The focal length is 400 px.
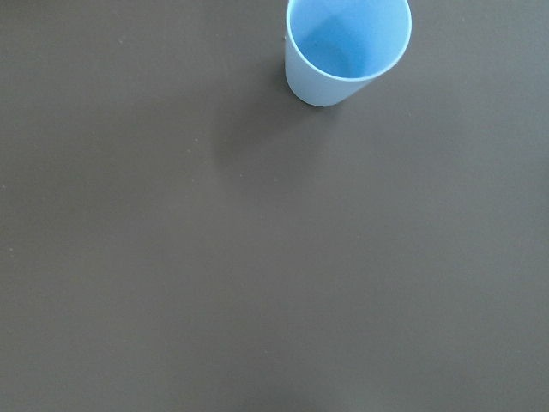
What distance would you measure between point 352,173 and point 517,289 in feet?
0.55

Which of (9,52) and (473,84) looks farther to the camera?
(473,84)

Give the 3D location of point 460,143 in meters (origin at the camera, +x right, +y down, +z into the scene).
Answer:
(0.153, -0.053, 0.330)

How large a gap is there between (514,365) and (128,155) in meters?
0.35

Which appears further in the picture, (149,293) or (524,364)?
(524,364)

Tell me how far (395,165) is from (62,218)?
0.852ft

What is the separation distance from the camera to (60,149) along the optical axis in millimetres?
298

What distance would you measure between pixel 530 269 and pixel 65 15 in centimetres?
42.3

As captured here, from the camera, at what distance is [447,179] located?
327 mm

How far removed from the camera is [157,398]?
11.59 inches

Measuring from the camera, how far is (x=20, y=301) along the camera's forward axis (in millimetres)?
289

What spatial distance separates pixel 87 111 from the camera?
0.989ft

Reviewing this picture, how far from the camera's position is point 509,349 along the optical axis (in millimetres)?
324

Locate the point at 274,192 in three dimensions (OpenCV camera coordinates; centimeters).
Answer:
(0.0, -1.2, 31.2)

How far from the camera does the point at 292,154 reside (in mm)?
315

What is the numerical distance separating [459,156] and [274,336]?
208 mm

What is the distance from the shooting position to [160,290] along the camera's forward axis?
29.9 centimetres

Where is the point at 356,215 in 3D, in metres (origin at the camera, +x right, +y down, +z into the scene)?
(0.065, 0.006, 0.318)

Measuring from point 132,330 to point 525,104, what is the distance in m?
0.37

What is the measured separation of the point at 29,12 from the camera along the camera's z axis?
0.989 feet

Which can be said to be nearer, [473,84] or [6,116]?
[6,116]
